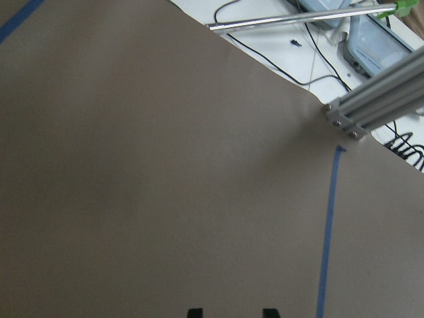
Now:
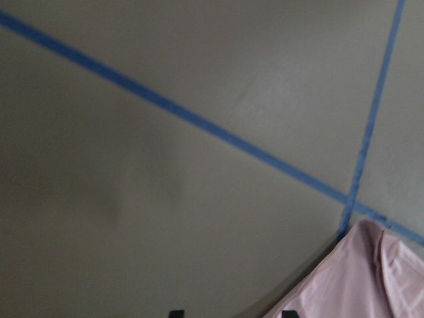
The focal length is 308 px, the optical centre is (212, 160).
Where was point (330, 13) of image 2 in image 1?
[263, 236]
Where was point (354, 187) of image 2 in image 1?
out of view
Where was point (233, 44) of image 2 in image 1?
[163, 307]
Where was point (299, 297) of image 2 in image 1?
out of view
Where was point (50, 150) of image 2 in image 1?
out of view
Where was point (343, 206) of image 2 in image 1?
out of view
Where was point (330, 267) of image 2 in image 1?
out of view
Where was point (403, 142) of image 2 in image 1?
out of view
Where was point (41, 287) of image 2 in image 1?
out of view
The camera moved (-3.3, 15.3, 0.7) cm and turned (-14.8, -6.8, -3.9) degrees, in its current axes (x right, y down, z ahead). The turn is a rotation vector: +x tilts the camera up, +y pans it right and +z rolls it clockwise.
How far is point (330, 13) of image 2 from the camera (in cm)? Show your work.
Same point in image 1: (263, 236)
Lens distortion: small
Without the rotation = (263, 236) rotated by (14.8, 6.8, 3.9) degrees = (297, 160)
Shift in y = 160 − 13 = 147 px
Pixels from centre = 160 − 160 = 0 px
Depth = (focal length × move down − pixels from centre × move ahead) / shift = (308 × 15.3 − 0 × 0.7) / 147 = (4712.4 − 0) / 147 = 4712.4 / 147 = 32.1 cm
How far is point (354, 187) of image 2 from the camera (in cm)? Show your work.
Same point in image 1: out of view, so can't triangulate
Estimated depth ≈ 30.9 cm
